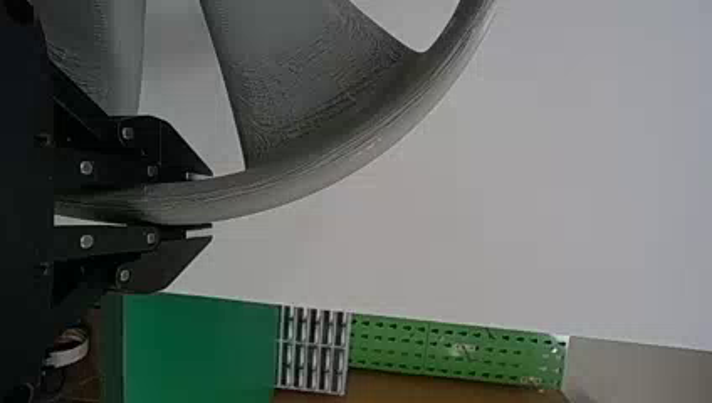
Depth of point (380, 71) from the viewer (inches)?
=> About 5.9 inches
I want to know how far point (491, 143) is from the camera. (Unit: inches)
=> About 13.9 inches
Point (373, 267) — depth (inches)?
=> About 14.7 inches
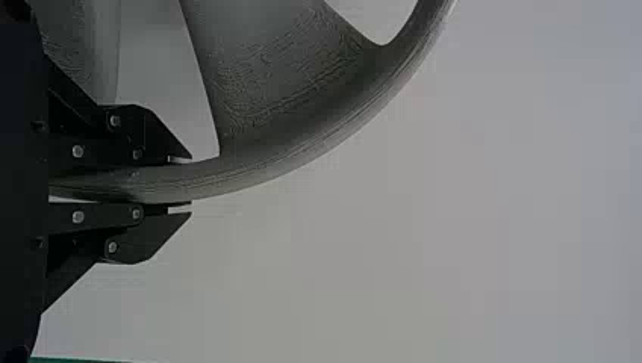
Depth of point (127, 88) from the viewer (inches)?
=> About 9.6 inches
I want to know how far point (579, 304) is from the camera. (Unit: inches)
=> About 10.8 inches
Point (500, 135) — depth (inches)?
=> About 10.4 inches
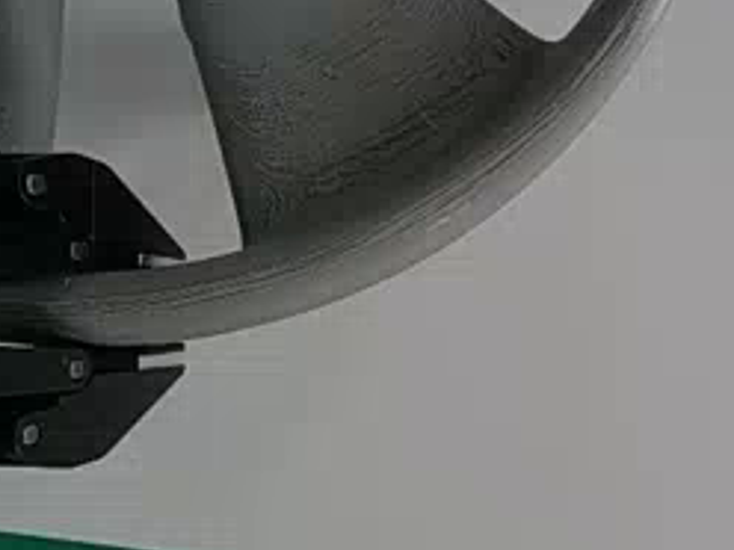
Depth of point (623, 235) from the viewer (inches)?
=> About 13.4 inches
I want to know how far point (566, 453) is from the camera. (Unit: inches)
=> About 13.7 inches
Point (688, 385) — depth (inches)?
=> About 13.3 inches
